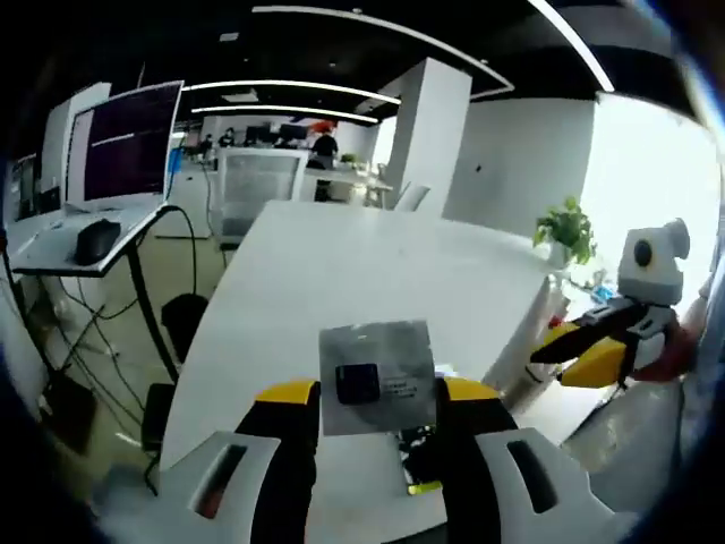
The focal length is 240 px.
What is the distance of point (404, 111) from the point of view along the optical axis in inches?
107.95

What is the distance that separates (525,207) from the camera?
2493mm

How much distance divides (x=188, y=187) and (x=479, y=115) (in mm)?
4327

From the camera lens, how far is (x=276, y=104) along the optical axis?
13.594ft

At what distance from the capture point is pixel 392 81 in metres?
3.319

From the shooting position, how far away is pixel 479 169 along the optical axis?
319.8cm

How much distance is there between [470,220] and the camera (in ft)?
11.216

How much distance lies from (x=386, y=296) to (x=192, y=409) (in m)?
0.368

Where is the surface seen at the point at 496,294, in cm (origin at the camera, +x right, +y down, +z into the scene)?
(32.8, 5.7, 54.5)

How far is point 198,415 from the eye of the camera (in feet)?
0.546

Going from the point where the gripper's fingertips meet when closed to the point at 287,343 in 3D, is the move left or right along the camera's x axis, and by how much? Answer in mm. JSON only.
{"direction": "left", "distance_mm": 103}

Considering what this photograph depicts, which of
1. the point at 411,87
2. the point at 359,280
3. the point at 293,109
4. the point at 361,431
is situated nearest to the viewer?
the point at 361,431

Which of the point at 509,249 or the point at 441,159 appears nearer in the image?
the point at 509,249

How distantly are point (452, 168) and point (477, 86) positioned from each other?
5.719 ft

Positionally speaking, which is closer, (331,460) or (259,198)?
(331,460)

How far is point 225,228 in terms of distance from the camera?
1.105 metres

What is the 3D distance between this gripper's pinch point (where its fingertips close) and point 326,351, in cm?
2.1

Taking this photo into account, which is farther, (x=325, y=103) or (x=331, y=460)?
(x=325, y=103)

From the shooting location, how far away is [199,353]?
237 mm

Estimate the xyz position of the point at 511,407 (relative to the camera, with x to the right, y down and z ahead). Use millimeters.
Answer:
(173, 163, 216)

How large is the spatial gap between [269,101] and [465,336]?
5835 mm

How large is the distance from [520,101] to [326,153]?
11.029ft

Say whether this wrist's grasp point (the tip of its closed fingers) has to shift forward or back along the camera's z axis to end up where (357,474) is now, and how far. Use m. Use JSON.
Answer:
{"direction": "forward", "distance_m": 0.035}

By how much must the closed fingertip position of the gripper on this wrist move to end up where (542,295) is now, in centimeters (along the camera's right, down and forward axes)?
(16.2, -2.9, 5.2)

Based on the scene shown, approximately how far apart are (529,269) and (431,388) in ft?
3.087

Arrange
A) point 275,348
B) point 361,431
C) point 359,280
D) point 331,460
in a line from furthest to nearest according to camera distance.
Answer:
point 359,280, point 275,348, point 331,460, point 361,431

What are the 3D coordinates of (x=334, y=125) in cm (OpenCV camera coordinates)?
(-72.2, -326.9, 463.7)
